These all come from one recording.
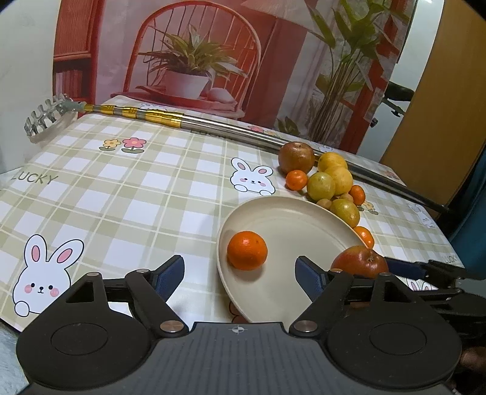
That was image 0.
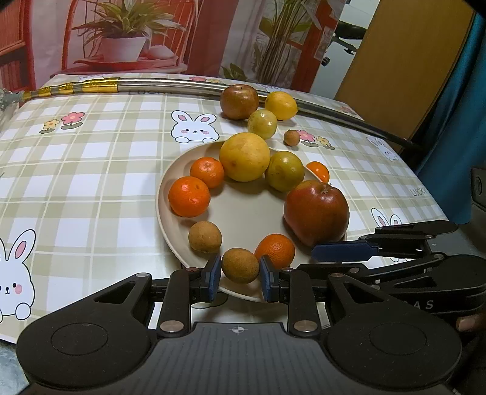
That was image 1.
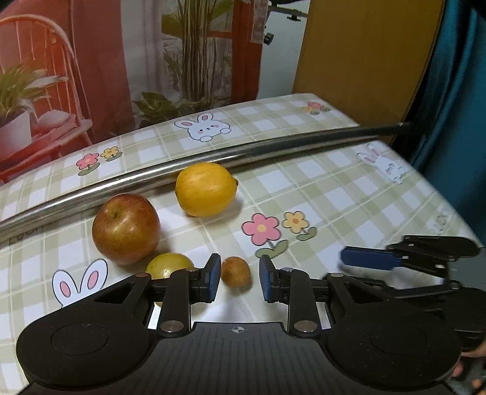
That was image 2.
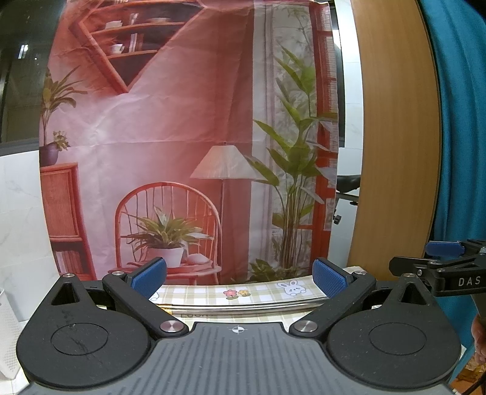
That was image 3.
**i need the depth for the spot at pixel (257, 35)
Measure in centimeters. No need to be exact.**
Close to 70 centimetres.

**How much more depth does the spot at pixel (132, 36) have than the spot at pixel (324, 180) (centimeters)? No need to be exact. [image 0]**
Depth difference is 17 centimetres.

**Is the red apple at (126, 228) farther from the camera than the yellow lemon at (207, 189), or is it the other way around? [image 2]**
Farther: the yellow lemon

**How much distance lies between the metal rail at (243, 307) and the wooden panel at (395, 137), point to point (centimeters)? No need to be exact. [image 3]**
Around 76 centimetres, point to point.

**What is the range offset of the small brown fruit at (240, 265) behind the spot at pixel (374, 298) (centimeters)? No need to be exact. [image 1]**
The gap is 7 centimetres.

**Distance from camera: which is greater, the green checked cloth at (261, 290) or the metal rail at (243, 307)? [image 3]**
the green checked cloth

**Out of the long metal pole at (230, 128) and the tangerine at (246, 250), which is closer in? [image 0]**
The tangerine sits closer.

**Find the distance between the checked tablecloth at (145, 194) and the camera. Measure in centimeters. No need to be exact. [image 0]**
About 27 centimetres.

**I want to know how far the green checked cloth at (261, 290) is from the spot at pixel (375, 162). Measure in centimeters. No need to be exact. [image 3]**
Roughly 61 centimetres.

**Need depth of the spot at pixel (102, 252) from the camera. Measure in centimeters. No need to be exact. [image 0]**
Estimated at 19 centimetres.

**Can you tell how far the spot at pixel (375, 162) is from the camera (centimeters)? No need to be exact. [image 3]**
Close to 72 centimetres.

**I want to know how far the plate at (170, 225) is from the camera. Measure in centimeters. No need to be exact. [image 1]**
19 centimetres, roughly.

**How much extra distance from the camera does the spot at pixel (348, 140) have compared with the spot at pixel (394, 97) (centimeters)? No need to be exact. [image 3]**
My estimate is 68 centimetres.

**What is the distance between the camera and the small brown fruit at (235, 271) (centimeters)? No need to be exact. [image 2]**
It's 19 centimetres away.

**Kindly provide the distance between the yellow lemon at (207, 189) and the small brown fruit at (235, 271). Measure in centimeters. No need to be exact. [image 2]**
About 8 centimetres, straight-line.

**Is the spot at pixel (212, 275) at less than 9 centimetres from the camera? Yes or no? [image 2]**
no

